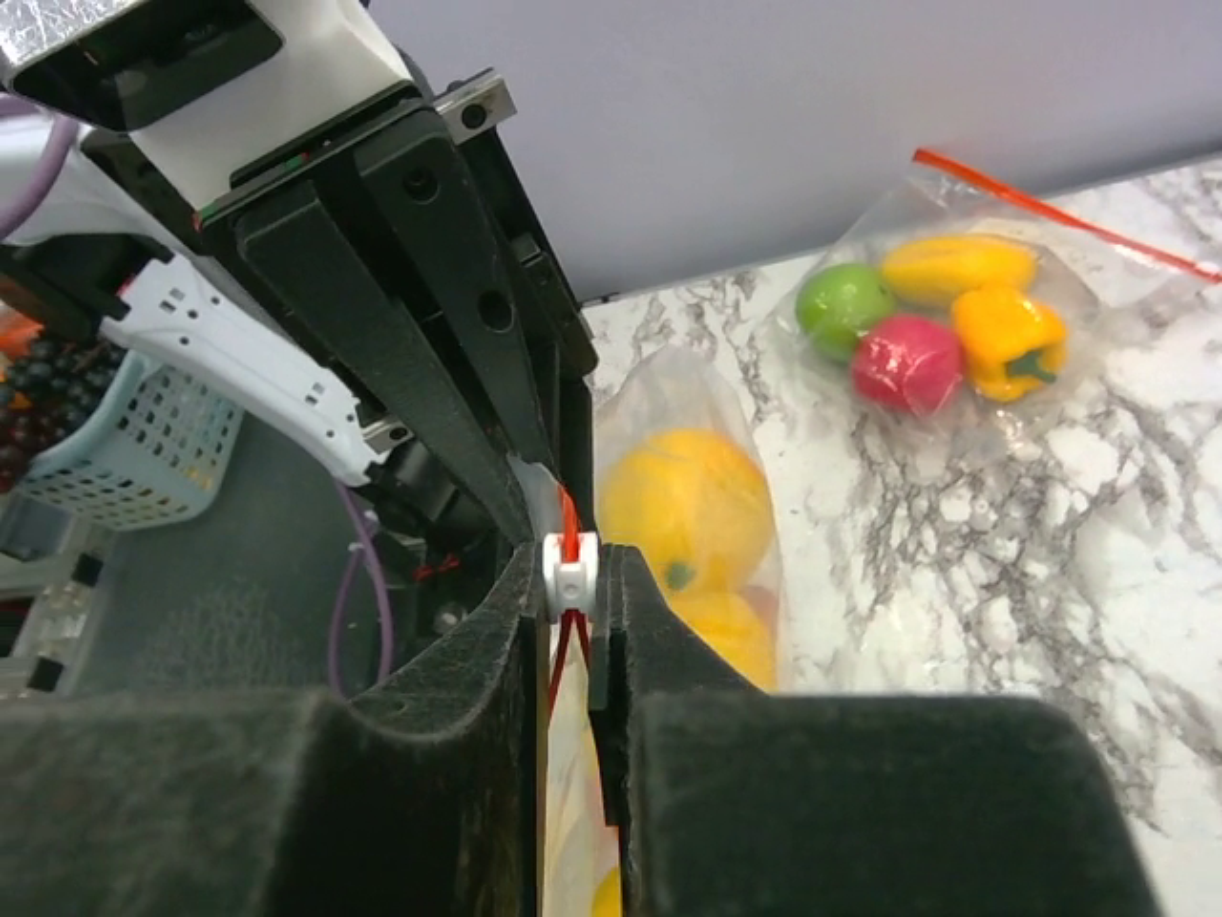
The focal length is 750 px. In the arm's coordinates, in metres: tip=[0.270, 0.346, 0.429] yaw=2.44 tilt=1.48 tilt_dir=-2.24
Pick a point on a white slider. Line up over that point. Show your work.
White slider: at (569, 558)
Where the gripper would land: (793, 834)
Error right in the picture: about 0.003 m
Error up in the picture: about -0.008 m, ignoring height (the point only appears above the landing spot because of the viewpoint)
Picture right, in the arm's axes = (cos(yaw), sin(yaw)) = (cos(2.44), sin(2.44)) = (-0.764, 0.645)
Picture up, in the arm's axes = (-sin(yaw), cos(yaw)) = (-0.645, -0.764)
Move = error right * picture right + error up * picture up = 0.003 * (-0.764, 0.645) + (-0.008) * (-0.645, -0.764) = (0.003, 0.008) m
New position = tip + move = (0.270, 0.346) + (0.003, 0.008) = (0.273, 0.354) m
Distance to move = sqrt(0.003^2 + 0.008^2) = 0.009 m
Lined up before the move (within 0.02 m)? 0.009 < 0.02, so yes
